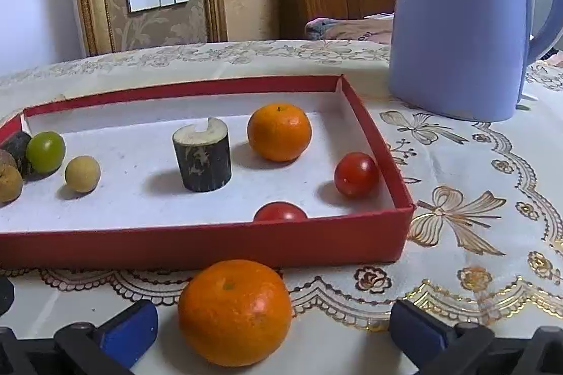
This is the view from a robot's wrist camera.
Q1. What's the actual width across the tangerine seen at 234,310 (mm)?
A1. Approx. 42 millimeters

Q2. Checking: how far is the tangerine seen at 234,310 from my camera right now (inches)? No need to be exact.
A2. Approx. 5 inches

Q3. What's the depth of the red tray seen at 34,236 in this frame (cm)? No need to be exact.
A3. Approx. 16 centimeters

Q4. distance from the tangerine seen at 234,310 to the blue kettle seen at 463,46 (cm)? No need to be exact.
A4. Approx. 31 centimeters

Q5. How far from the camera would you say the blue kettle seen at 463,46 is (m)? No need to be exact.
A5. Approx. 0.29 meters

